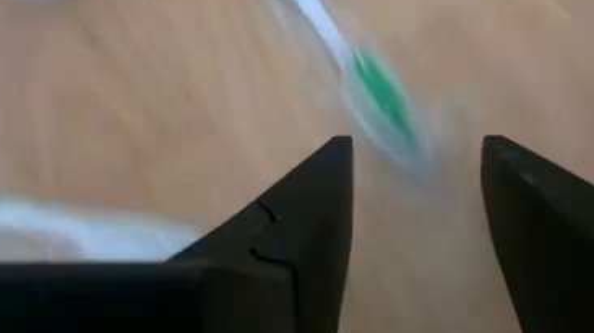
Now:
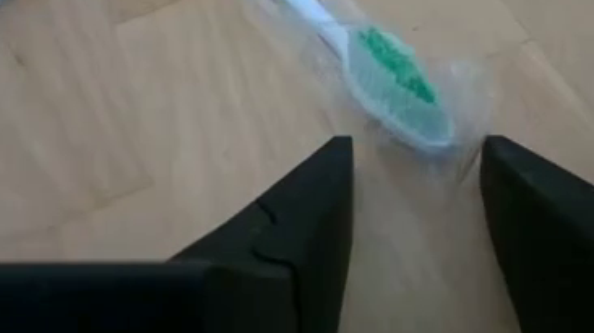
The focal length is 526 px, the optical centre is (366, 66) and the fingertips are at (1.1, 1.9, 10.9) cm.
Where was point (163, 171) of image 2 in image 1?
[220, 118]
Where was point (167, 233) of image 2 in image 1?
[228, 174]
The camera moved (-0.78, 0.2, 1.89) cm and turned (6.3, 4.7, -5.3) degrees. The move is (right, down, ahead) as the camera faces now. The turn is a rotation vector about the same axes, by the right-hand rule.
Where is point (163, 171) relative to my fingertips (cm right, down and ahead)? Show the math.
Match in image 1: (220, 118)
Lens distortion: small
Corrected for the turn = (220, 118) rotated by (-6.3, -4.7, 5.3) degrees = (162, 163)
Shift in y = 163 - 171 = -8 px, too small to triangulate
Estimated depth: about 11.5 cm
Right of the camera = (x - centre x) * depth / focal length = (163 - 366) * 11.5 / 526 = -4.4 cm
Down from the camera = (y - centre y) * depth / focal length = (171 - 66) * 11.5 / 526 = 2.3 cm
From the fingertips = (right, down, depth) - fingertips = (-4.4, 2.3, 11.5) - (1.1, 1.9, 10.9) = (-5.5, 0.4, 0.6) cm
Between the fingers? no
